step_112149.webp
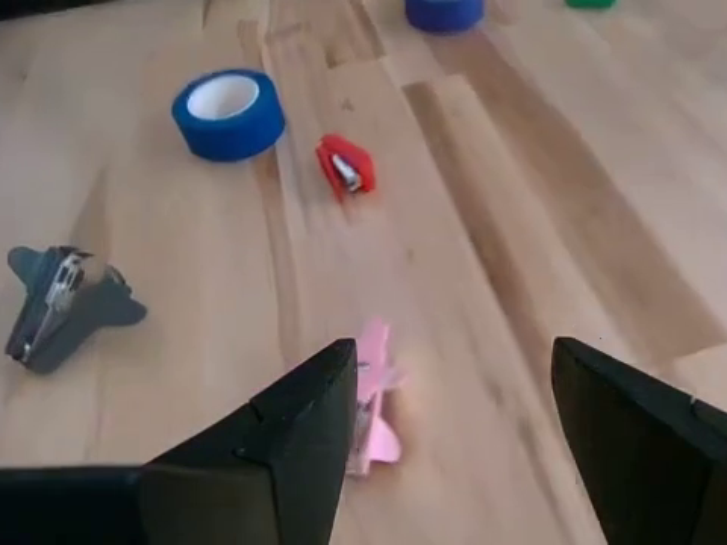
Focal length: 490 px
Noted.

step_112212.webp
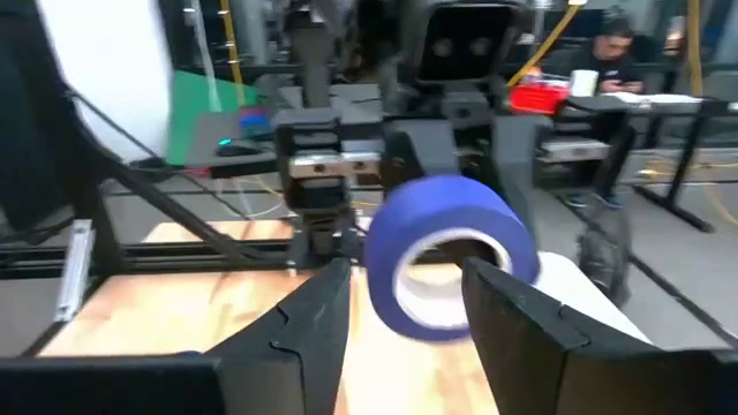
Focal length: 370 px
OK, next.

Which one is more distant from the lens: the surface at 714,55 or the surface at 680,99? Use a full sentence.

Of the surface at 714,55 and the surface at 680,99, the more distant from the viewpoint is the surface at 714,55.

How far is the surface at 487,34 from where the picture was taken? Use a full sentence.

The camera is separated from the surface at 487,34 by 17.7 centimetres.

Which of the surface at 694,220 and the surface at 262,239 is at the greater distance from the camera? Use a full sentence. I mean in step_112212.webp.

Between the surface at 262,239 and the surface at 694,220, the one that lies farther from the camera is the surface at 694,220.

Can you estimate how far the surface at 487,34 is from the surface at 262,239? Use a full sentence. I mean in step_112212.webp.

Measured in 3D, the distance from the surface at 262,239 to the surface at 487,34 is 64.1 centimetres.

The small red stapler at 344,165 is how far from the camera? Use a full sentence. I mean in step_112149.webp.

Measured from the camera, the small red stapler at 344,165 is 26.9 centimetres away.

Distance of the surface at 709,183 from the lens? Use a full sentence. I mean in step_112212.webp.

The surface at 709,183 appears at a camera distance of 326.1 centimetres.

